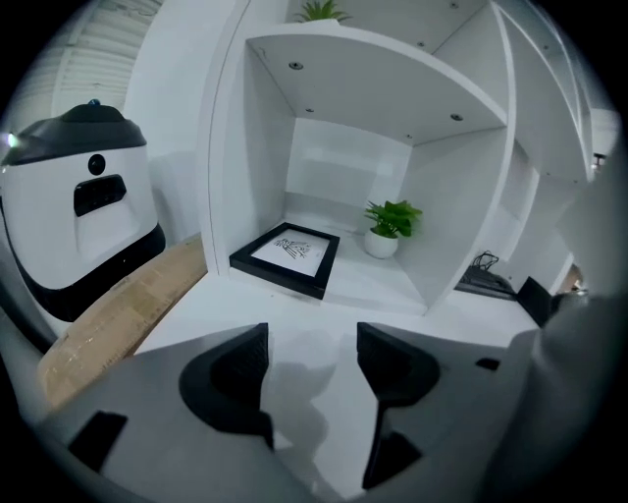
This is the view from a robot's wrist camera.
the white pot at (381,245) vs the spot at pixel (277,286), which is further away
Tell me briefly. The white pot at (381,245) is further away.
the spot at pixel (275,271) vs the spot at pixel (446,305), which is further away
Tell me briefly. The spot at pixel (446,305) is further away.
the spot at pixel (337,330) vs the spot at pixel (249,165), which is further away
Tell me briefly. The spot at pixel (249,165) is further away.
the spot at pixel (292,118) vs the spot at pixel (317,297), which is further away
Tell me briefly. The spot at pixel (292,118) is further away.
